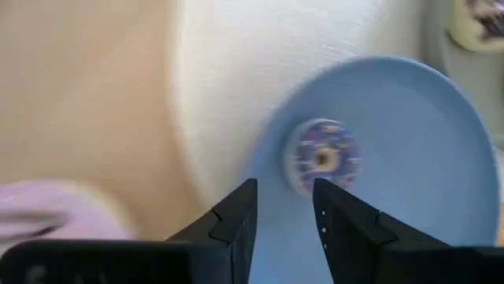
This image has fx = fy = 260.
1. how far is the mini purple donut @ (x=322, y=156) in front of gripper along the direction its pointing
The mini purple donut @ (x=322, y=156): 54 mm.
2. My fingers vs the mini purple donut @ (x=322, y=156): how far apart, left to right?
Around 33 mm right.
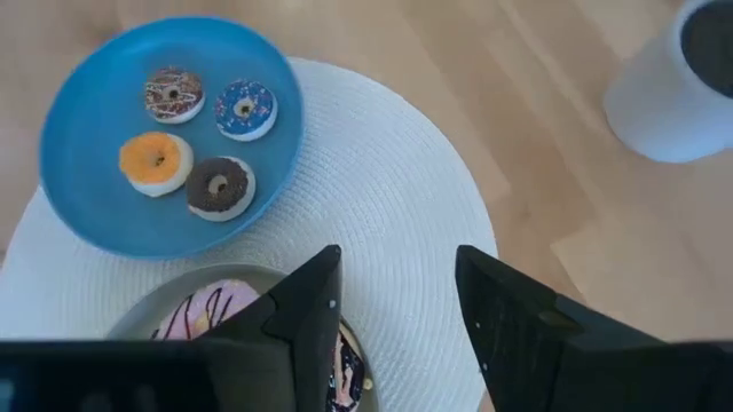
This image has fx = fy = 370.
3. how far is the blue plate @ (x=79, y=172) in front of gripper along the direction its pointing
The blue plate @ (x=79, y=172): 186 mm.
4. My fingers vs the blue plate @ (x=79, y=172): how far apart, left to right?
Around 241 mm left.
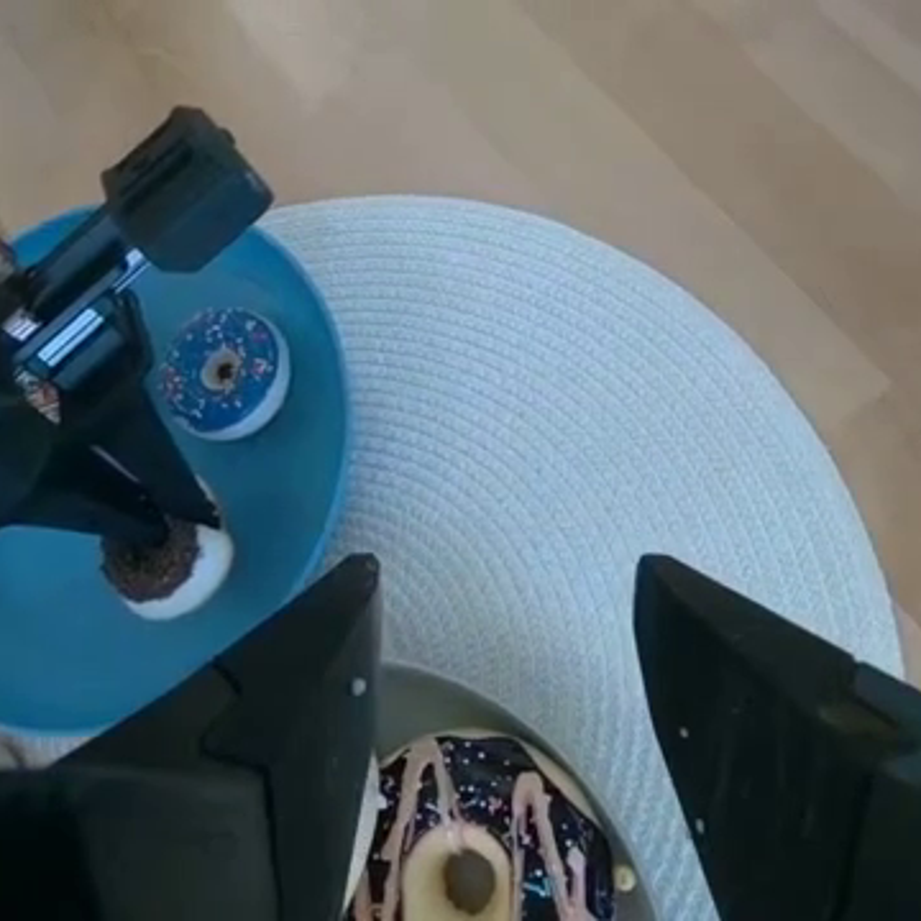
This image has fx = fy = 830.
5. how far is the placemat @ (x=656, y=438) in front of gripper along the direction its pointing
The placemat @ (x=656, y=438): 174 mm.
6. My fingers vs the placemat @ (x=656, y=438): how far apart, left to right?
Around 60 mm right.
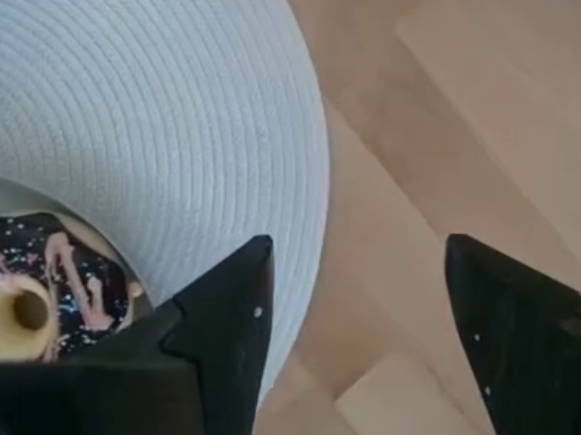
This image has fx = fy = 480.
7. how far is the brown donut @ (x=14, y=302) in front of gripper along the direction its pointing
The brown donut @ (x=14, y=302): 64 mm.
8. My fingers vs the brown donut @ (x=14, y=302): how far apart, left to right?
Around 135 mm left.
